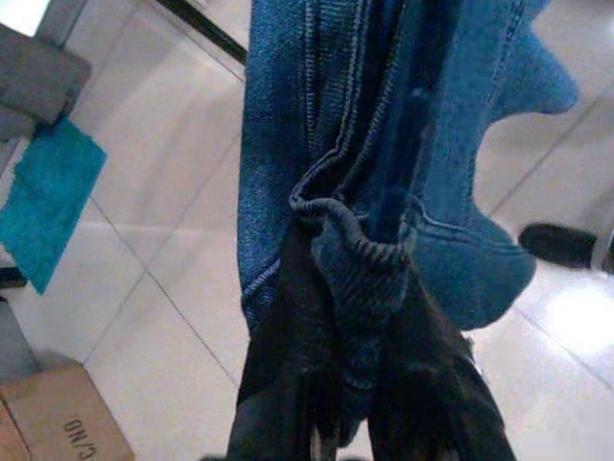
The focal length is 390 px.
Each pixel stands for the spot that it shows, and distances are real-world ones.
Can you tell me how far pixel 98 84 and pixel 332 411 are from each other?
1371mm

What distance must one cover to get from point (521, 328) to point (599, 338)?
114mm

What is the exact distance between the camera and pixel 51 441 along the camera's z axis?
3.382 ft

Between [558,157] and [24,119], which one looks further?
[24,119]

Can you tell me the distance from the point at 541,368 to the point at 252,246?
2.417 feet

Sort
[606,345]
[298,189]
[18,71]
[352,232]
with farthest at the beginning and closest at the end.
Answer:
[18,71] > [606,345] > [298,189] > [352,232]

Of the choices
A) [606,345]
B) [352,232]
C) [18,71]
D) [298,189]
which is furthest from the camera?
[18,71]

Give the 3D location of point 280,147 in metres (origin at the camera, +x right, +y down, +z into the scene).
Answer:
(-0.008, -0.025, 0.115)

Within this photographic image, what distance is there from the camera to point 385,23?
8.4cm

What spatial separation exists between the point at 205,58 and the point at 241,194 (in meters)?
1.004

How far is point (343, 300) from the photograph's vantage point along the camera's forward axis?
6.1cm

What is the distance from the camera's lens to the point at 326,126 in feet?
0.335

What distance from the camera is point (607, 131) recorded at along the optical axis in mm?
640

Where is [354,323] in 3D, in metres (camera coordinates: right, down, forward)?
(0.007, 0.015, 0.061)

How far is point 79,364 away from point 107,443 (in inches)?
10.55

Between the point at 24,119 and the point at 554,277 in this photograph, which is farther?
the point at 24,119

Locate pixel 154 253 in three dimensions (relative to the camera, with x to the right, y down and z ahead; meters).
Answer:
(-0.430, 0.063, 1.080)

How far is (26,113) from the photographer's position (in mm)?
1110

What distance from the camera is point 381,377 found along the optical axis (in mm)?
60

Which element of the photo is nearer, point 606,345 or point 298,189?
point 298,189

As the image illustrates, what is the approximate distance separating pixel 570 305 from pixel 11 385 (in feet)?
4.478

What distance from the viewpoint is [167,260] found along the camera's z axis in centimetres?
106.2

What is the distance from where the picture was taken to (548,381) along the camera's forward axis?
664mm
